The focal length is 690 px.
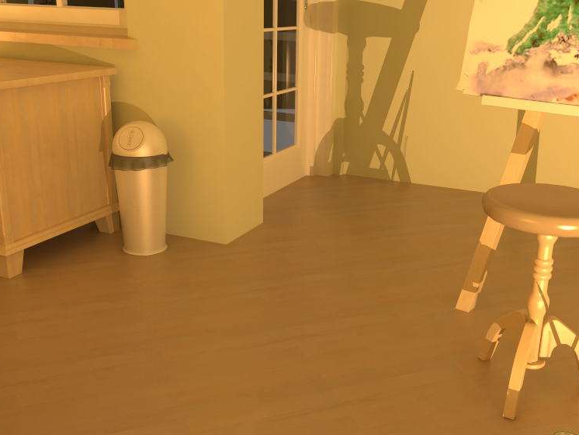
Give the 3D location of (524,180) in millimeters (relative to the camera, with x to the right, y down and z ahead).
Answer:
(1294, -203, 3730)

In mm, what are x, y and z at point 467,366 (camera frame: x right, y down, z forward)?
(528, 441, 2019)

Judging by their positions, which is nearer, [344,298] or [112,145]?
[344,298]

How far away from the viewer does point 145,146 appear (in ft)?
8.88

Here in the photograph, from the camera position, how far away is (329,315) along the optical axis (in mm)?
2333

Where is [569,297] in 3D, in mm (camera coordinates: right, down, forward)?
(1030, 296, 2488)

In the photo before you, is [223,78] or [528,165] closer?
[223,78]

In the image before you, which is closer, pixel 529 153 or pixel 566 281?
pixel 529 153

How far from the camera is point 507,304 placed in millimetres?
2432

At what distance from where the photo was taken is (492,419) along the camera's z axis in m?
1.77

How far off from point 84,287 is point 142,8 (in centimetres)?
115

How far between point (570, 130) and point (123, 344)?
2.58 meters

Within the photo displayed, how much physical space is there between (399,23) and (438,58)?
0.29m

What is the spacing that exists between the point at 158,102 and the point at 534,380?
6.11 feet

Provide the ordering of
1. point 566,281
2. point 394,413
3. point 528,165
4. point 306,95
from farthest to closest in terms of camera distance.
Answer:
point 306,95, point 528,165, point 566,281, point 394,413

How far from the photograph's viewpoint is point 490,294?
8.23 ft

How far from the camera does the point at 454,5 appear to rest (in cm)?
364

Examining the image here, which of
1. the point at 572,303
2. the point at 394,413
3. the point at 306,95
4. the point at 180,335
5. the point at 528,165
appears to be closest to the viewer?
the point at 394,413

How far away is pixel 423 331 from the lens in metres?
2.23

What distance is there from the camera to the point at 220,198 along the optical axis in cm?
294

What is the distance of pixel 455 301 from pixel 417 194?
4.58 feet

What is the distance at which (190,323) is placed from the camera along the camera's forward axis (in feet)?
7.46

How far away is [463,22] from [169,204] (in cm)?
186
